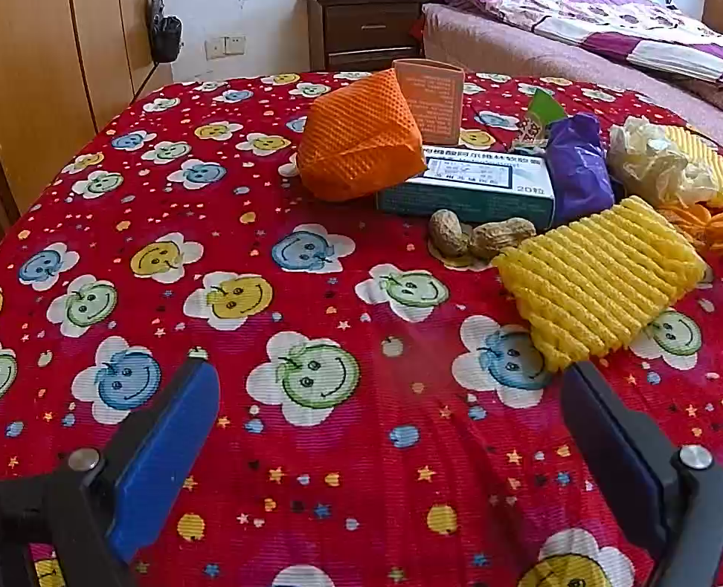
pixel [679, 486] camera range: 61 millimetres.
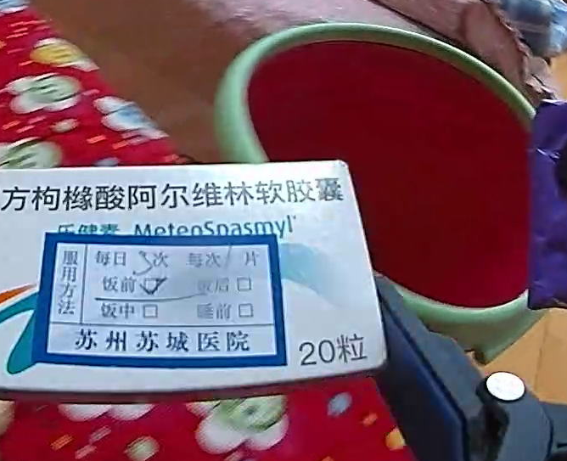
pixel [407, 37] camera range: 377 millimetres.
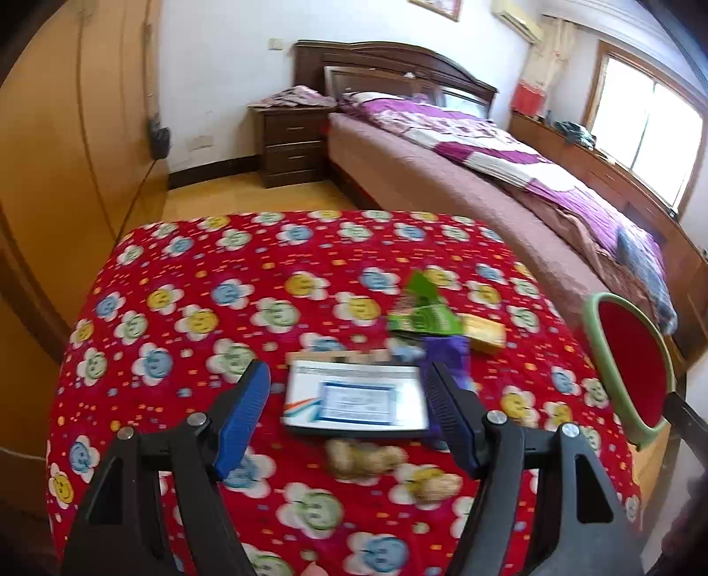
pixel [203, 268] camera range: 259 millimetres.
